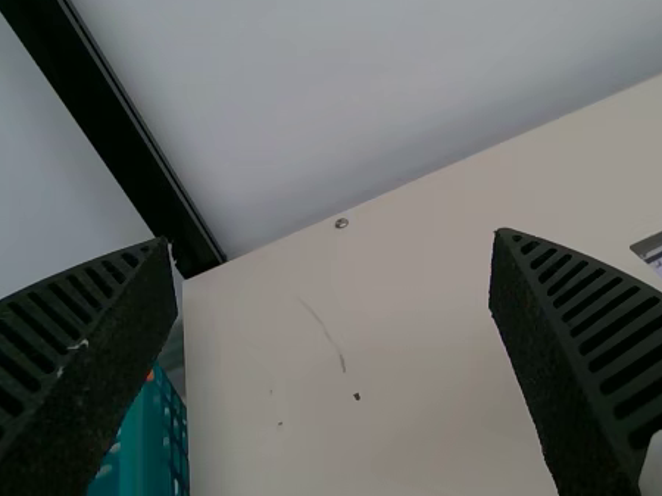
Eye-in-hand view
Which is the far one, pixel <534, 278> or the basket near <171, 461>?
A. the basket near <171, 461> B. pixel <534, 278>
A.
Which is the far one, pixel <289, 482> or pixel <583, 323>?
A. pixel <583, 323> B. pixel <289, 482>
B.
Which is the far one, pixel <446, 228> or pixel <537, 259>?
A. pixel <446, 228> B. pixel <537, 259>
A.
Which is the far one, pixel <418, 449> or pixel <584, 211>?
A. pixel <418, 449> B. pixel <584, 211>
B.
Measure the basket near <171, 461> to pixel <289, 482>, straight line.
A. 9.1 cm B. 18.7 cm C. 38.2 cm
A.
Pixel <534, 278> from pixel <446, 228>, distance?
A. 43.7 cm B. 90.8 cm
A.
